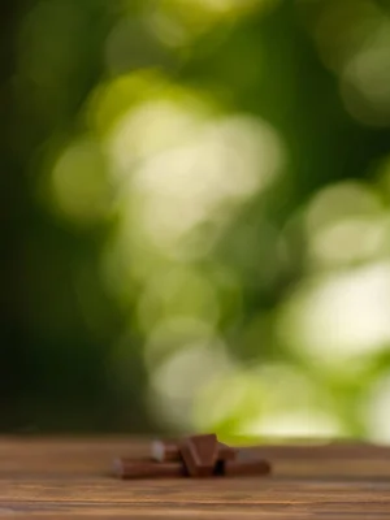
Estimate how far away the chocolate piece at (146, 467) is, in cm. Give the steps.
Endpoints: (114, 467), (184, 466)
Real size ≈ 3.5 cm
Size in pixels = sqrt((184 - 114)^2 + (467 - 466)^2) = 70 px
Focal length ≈ 3530 px
Distance from the camera = focal length * real size / size in pixels = 3530 * 3.5 / 70 = 176.5 cm
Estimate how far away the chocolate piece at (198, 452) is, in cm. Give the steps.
Endpoints: (198, 435), (198, 476)
Real size ≈ 2.1 cm
Size in pixels = 476 - 435 = 41 px
Distance from the camera = focal length * real size / size in pixels = 3530 * 2.1 / 41 = 180.8 cm
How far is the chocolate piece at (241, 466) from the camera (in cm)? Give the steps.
Endpoints: (217, 468), (271, 466)
Real size ≈ 2.7 cm
Size in pixels = sqrt((271 - 217)^2 + (468 - 466)^2) = 54 px
Distance from the camera = focal length * real size / size in pixels = 3530 * 2.7 / 54 = 176.5 cm
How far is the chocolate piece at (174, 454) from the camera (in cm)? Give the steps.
Endpoints: (149, 450), (237, 450)
Real size ≈ 4.4 cm
Size in pixels = 237 - 149 = 88 px
Distance from the camera = focal length * real size / size in pixels = 3530 * 4.4 / 88 = 176.5 cm
